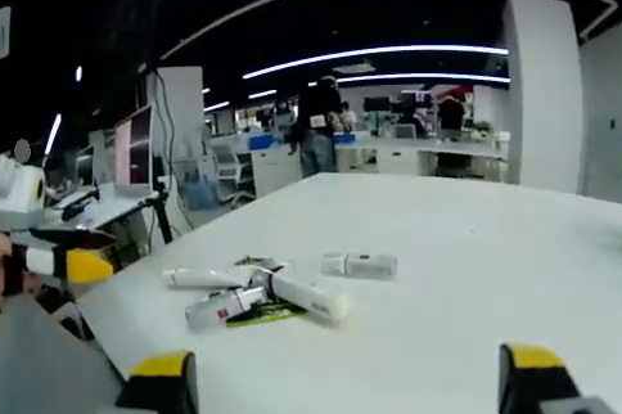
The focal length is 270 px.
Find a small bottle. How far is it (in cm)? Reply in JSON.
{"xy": [339, 265], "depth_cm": 43.9}
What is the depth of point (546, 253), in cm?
44.3
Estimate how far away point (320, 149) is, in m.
2.46
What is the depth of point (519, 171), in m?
2.19
